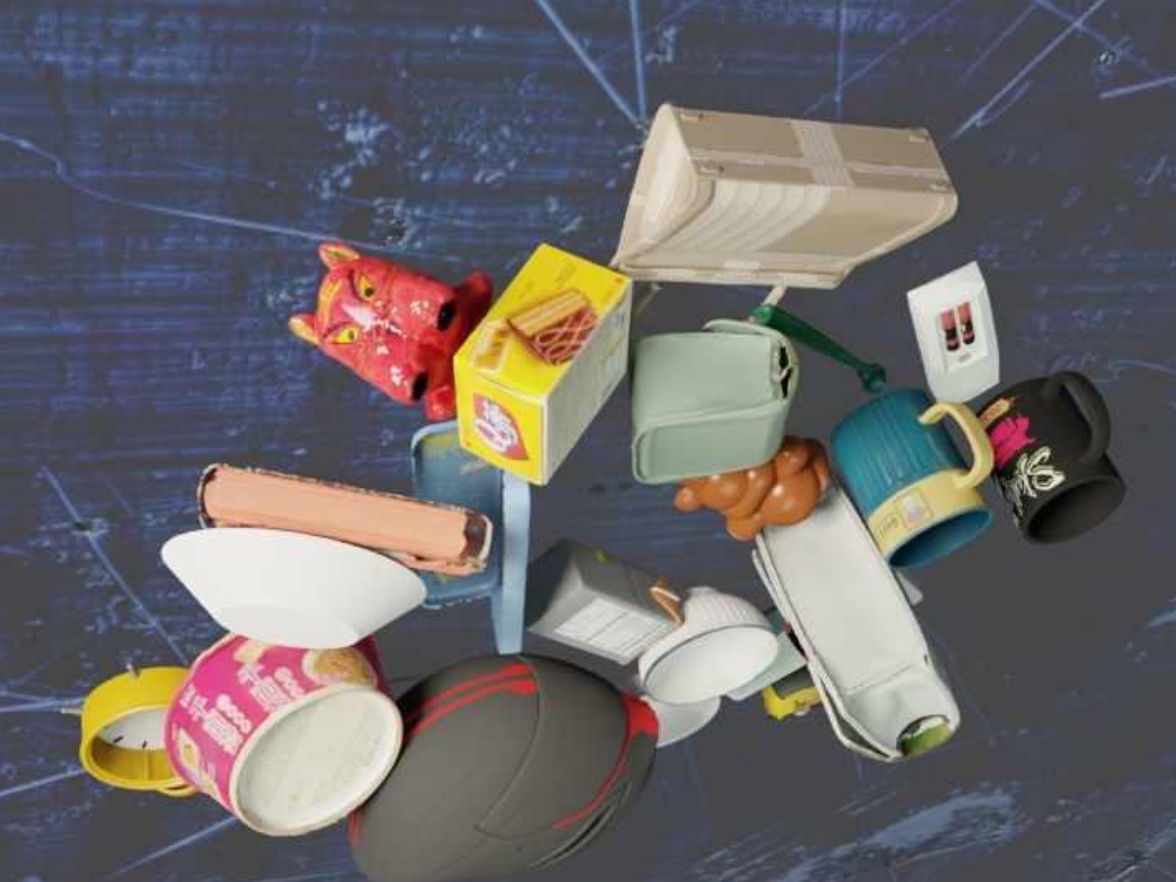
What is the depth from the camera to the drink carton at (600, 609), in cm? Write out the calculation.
Edge pixels: (528, 569), (677, 625)
Physical span across the line of sight ≈ 12.4 cm
Span in pixels = sqrt((677 - 528)^2 + (625 - 569)^2) = 159 px
Focal length ≈ 1520 px
Distance = focal length * physical span / span in pixels = 1520 * 12.4 / 159 = 118.5 cm
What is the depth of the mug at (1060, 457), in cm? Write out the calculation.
Edge pixels: (1031, 379), (1073, 538)
Physical span across the line of sight ≈ 12.4 cm
Span in pixels = sqrt((1073 - 1031)^2 + (538 - 379)^2) = 164 px
Distance = focal length * physical span / span in pixels = 1520 * 12.4 / 164 = 114.9 cm
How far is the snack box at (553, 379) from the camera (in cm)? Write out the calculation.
Edge pixels: (610, 268), (475, 455)
Physical span across the line of sight ≈ 13.4 cm
Span in pixels = sqrt((610 - 475)^2 + (455 - 268)^2) = 231 px
Distance = focal length * physical span / span in pixels = 1520 * 13.4 / 231 = 88.2 cm
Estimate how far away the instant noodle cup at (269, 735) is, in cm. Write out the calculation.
Edge pixels: (164, 735), (403, 735)
Physical span across the line of sight ≈ 17.6 cm
Span in pixels = 403 - 164 = 239 px
Distance = focal length * physical span / span in pixels = 1520 * 17.6 / 239 = 111.9 cm
